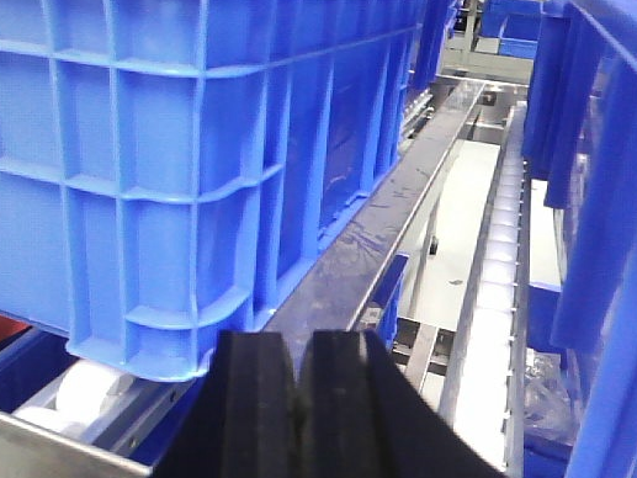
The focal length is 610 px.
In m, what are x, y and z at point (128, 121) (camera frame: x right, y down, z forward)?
(-0.072, -0.045, 0.228)

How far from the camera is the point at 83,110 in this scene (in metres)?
0.234

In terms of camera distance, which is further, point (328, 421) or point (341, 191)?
point (341, 191)

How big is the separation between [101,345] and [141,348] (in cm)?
1.8

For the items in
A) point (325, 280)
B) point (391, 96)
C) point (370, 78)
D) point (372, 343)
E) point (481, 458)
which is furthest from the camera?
point (391, 96)

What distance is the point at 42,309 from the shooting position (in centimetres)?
28.6

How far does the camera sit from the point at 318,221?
37.1cm

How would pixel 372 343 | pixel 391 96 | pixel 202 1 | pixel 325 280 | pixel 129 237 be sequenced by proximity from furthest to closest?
1. pixel 391 96
2. pixel 325 280
3. pixel 129 237
4. pixel 202 1
5. pixel 372 343

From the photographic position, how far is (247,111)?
254mm

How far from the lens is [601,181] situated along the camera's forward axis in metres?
0.269

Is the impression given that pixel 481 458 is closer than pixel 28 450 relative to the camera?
Yes

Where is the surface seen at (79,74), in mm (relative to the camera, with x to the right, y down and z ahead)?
(-90, -62, 226)

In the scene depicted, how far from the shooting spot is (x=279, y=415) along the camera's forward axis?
3.48 inches

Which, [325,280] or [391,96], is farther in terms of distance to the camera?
[391,96]

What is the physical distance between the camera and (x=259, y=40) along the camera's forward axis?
0.803 feet

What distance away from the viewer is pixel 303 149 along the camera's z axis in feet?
1.088

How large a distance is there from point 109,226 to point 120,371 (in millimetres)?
72

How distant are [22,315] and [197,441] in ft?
0.806

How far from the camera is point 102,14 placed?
0.212 metres

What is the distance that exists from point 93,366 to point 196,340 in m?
0.055

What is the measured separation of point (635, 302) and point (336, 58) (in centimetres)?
21.1

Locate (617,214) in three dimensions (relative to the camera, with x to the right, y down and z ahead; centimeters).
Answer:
(12.2, -1.0, 25.5)

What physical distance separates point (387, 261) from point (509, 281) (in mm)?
108
